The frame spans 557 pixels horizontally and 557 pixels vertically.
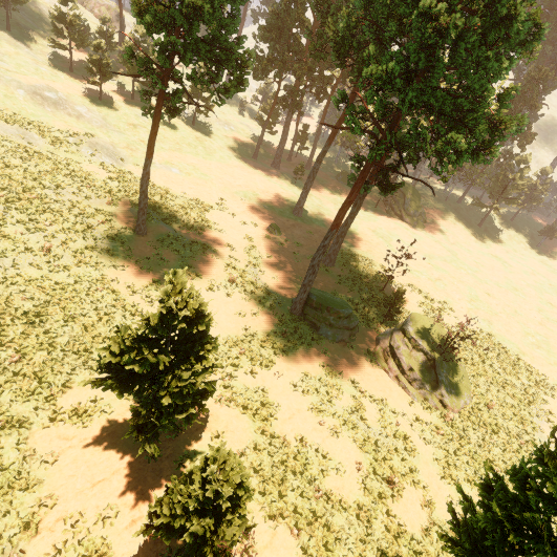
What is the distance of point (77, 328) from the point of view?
61.1ft

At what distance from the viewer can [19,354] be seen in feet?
53.6

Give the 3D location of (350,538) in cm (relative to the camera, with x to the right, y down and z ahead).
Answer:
(312, 1108, 1473)

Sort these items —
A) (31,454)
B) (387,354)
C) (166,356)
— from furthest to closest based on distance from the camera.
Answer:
(387,354)
(31,454)
(166,356)

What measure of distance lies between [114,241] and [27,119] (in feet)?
52.7

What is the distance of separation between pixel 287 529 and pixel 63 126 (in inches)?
1440

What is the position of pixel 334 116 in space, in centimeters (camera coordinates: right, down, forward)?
(1293, -3739, 7550)

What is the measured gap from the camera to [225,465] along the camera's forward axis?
383 inches

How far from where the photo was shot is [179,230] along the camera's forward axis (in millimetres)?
29433

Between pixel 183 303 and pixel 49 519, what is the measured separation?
352 inches

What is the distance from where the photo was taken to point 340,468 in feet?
56.8

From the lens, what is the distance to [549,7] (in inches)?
2242

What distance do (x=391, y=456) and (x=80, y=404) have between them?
1637cm

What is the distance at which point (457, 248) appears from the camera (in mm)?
52173

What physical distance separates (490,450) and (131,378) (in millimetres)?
22903

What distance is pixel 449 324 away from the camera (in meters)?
32.5

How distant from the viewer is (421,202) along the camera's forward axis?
55.4 metres

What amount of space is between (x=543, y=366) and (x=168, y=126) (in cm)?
5085

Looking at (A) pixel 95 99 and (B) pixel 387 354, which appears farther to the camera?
(A) pixel 95 99

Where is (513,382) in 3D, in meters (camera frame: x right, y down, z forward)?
(20.10, 8.82, 28.34)

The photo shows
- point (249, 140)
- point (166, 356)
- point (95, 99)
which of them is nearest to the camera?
point (166, 356)

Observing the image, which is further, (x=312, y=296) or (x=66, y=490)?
(x=312, y=296)

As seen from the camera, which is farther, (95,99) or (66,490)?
(95,99)
